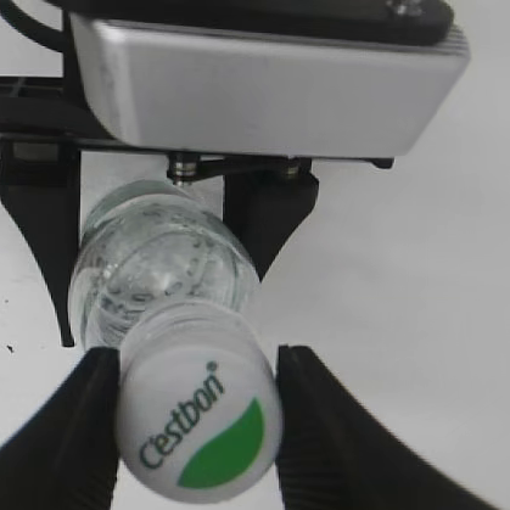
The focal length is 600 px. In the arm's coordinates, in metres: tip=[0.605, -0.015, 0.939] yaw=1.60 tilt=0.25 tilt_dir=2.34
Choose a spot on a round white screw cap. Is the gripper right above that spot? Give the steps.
Round white screw cap: at (196, 420)
Going straight down, the gripper lands at: (200, 395)
Gap right in the picture ≈ -0.004 m
Gap up in the picture ≈ 0.003 m
Picture right, in the arm's axes = (cos(yaw), sin(yaw)) = (cos(1.60), sin(1.60)) = (-0.029, 1.000)
Picture up, in the arm's axes = (-sin(yaw), cos(yaw)) = (-1.000, -0.029)
Move = gap right × picture right + gap up × picture up = -0.004 × (-0.029, 1.000) + 0.003 × (-1.000, -0.029) = (-0.003, -0.004) m
Goal = tip + move = (0.605, -0.015) + (-0.003, -0.004) = (0.602, -0.019) m
Length of the move = √((-0.003)² + (-0.004)²) = 0.005 m
Lined up (within 0.02 m)? 0.005 < 0.02, so yes
